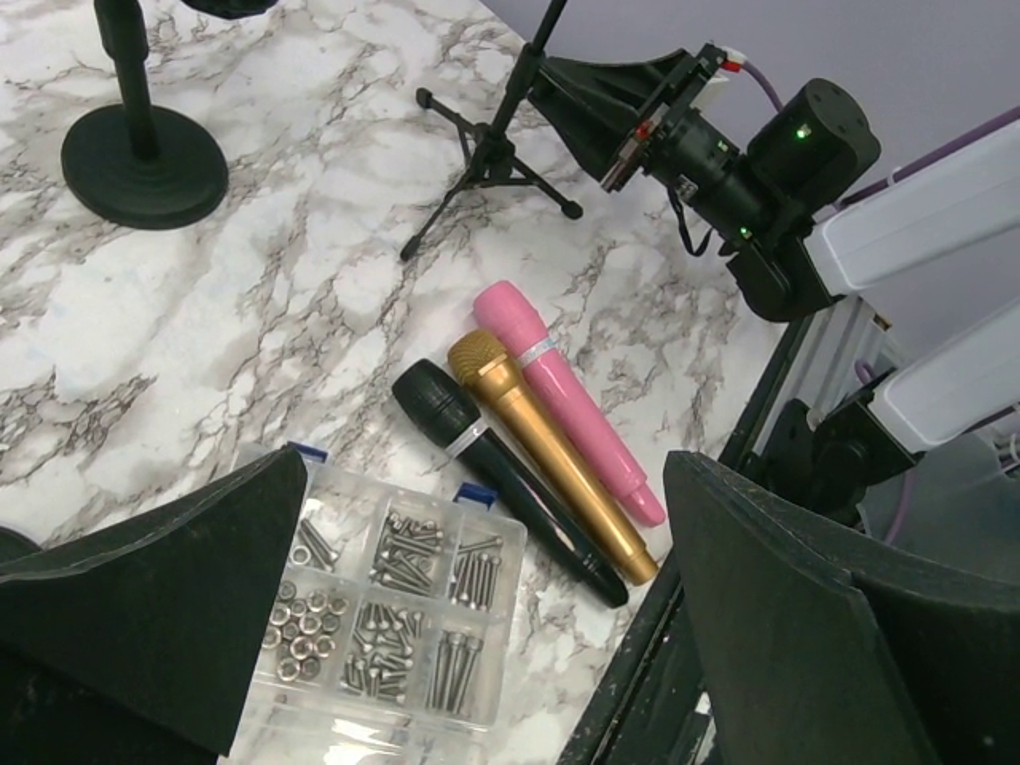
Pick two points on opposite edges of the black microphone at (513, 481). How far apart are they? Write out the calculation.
Actual size ≈ 23.2 cm
Opposite edges: (404, 372), (626, 594)
Size in pixels = sqrt((626 - 404)^2 + (594 - 372)^2) = 314 px
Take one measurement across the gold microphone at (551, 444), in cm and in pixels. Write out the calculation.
Actual size ≈ 23.1 cm
Opposite edges: (462, 340), (657, 569)
Size in pixels = sqrt((657 - 462)^2 + (569 - 340)^2) = 301 px
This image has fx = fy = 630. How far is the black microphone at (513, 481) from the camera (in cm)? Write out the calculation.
Depth = focal length * actual size / size in pixels = 630 * 23.2 / 314 = 46.5 cm
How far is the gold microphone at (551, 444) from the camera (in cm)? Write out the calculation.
Depth = focal length * actual size / size in pixels = 630 * 23.1 / 301 = 48.3 cm
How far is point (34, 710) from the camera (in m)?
0.066
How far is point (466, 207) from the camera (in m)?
0.582
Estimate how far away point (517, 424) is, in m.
0.479
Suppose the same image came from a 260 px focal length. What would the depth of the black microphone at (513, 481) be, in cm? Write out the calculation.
Depth = focal length * actual size / size in pixels = 260 * 23.2 / 314 = 19.2 cm
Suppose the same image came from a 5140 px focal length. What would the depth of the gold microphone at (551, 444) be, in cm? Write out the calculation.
Depth = focal length * actual size / size in pixels = 5140 * 23.1 / 301 = 394.5 cm
